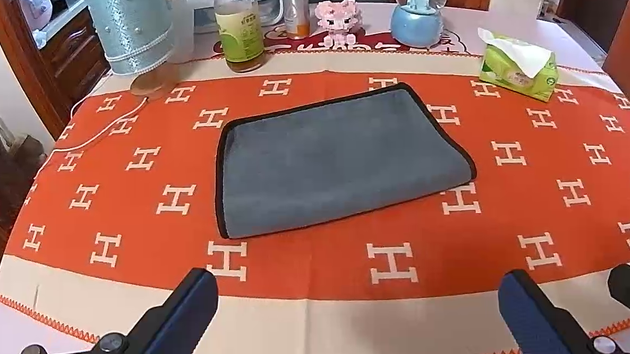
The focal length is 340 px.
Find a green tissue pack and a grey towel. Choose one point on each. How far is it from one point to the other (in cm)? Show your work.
Green tissue pack: at (506, 57), depth ~ 48.1 cm
Grey towel: at (327, 160), depth ~ 40.6 cm
Gap in the image plane ~ 32.9 cm
Depth gap = 48.1 - 40.6 = 7.5 cm
Straight-line distance = sqrt(gap in the image plane**2 + depth gap**2) = sqrt(32.9**2 + 7.5**2) = 33.7 cm
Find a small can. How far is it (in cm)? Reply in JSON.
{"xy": [297, 20], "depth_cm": 60.1}
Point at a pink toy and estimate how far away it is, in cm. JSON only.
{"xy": [339, 17], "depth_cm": 57.1}
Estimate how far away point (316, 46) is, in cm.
60.6
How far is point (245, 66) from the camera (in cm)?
54.1
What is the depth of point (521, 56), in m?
0.48
